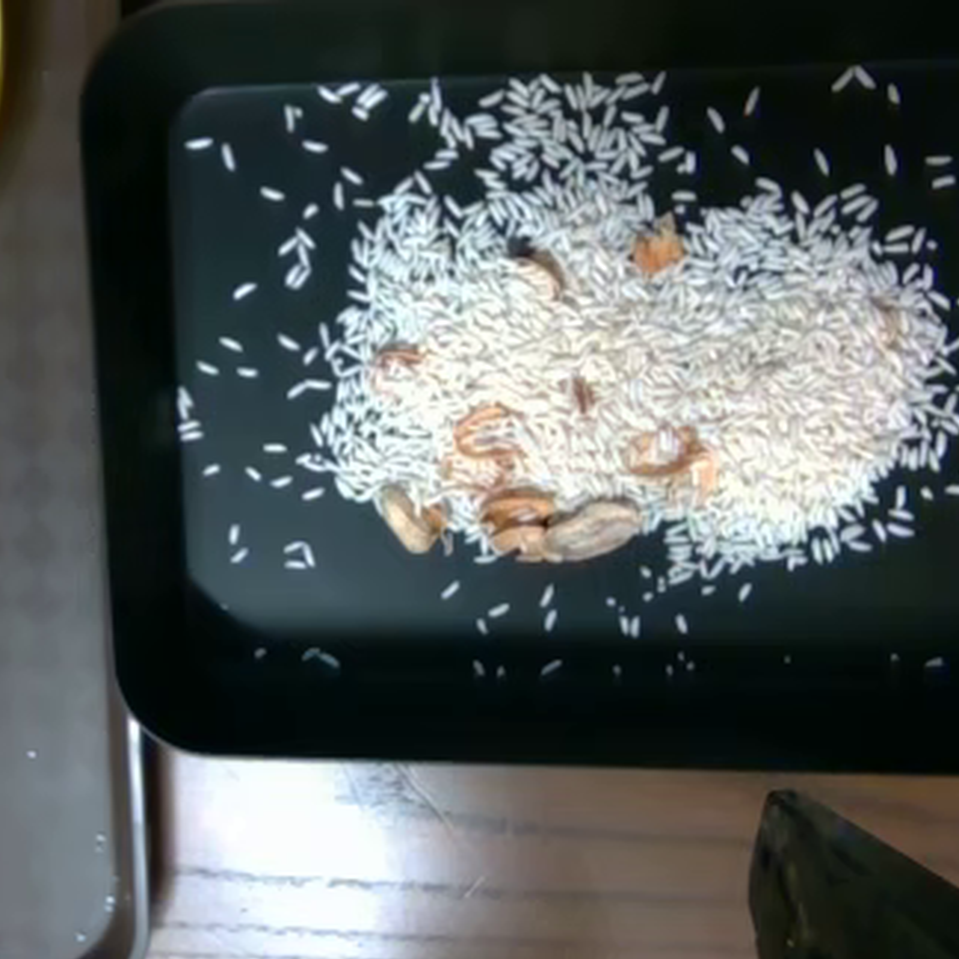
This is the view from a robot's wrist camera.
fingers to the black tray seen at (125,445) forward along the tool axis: 17.2 centimeters
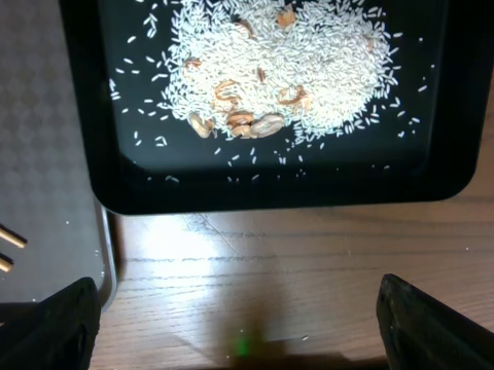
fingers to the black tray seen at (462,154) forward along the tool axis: 15.7 centimeters
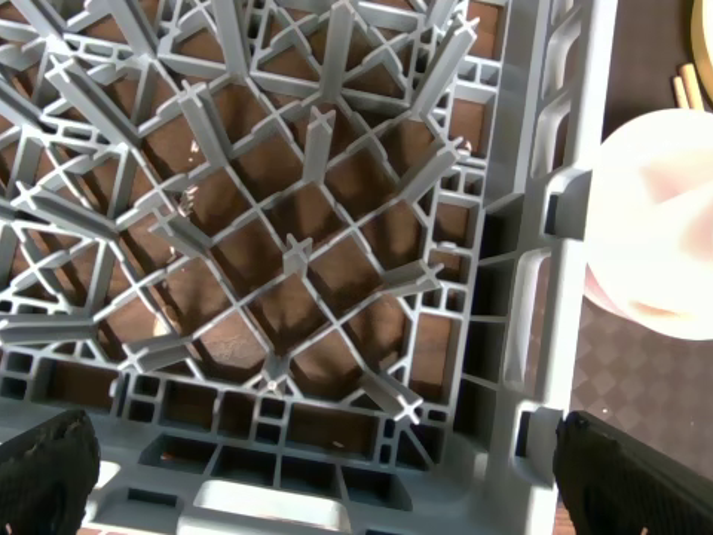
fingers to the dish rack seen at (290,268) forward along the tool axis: 15.8 centimeters
